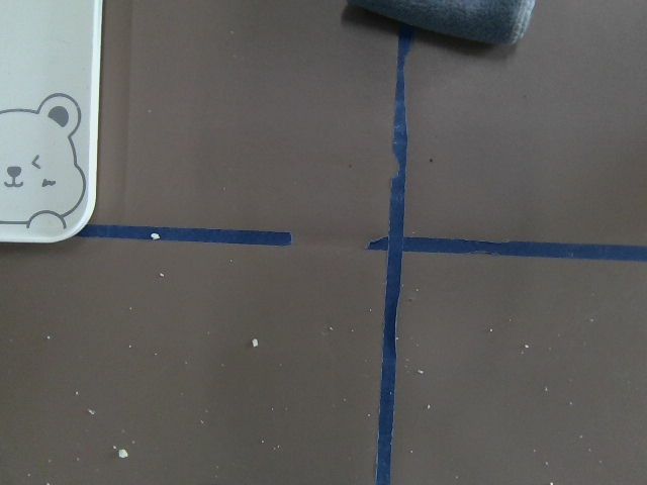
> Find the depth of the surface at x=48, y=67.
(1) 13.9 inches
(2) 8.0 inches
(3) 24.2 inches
(1) 13.9 inches
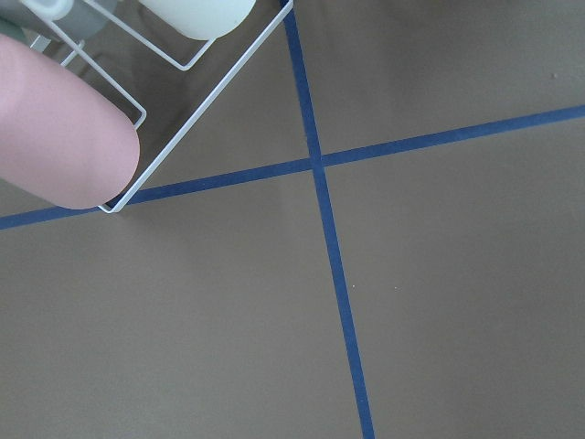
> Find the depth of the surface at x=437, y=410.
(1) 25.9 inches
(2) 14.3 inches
(2) 14.3 inches
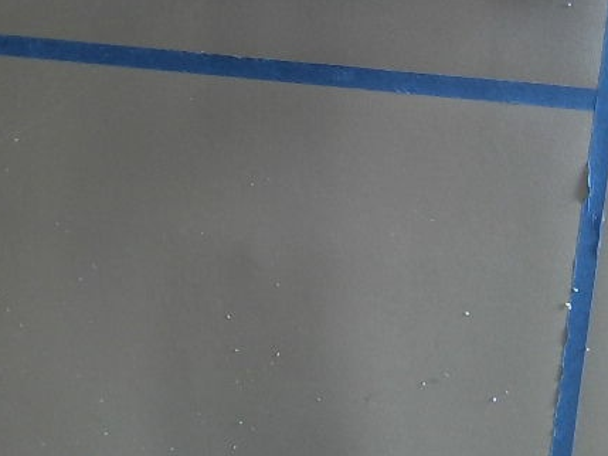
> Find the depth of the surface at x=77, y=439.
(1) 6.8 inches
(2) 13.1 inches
(2) 13.1 inches
